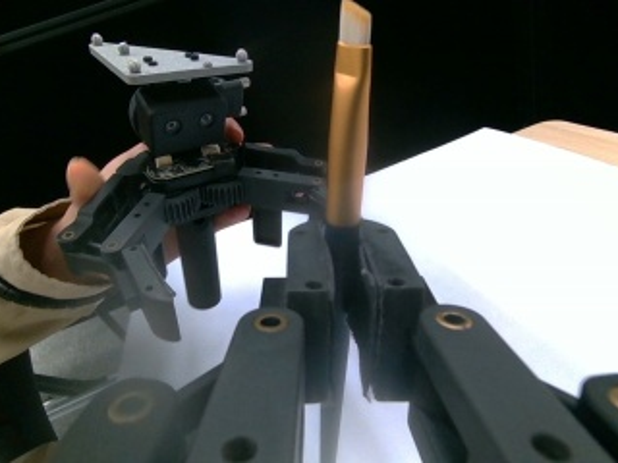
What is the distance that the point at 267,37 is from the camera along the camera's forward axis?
119.6 centimetres

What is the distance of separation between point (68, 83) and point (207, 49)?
378mm

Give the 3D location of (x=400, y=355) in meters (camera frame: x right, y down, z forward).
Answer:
(0.017, 0.024, 0.079)

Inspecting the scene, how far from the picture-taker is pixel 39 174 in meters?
1.148

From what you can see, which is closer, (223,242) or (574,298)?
(574,298)

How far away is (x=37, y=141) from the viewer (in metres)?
1.114

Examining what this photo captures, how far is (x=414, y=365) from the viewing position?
0.079 metres

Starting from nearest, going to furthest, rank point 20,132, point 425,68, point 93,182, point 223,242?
point 93,182 → point 223,242 → point 20,132 → point 425,68

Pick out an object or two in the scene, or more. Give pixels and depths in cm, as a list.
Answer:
- copper ferrule [348,126]: 8.5 cm

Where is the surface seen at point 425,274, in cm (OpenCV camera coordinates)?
(9.8, 3.7, 35.4)

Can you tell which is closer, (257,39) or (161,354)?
(161,354)

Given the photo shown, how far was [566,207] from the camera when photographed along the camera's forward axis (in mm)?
375

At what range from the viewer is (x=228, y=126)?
24.4cm

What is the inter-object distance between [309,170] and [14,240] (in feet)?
0.623

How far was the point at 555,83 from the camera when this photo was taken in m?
1.303

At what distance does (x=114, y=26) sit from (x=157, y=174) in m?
1.086

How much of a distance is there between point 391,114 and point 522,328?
4.028ft

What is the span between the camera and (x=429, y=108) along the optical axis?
1444mm
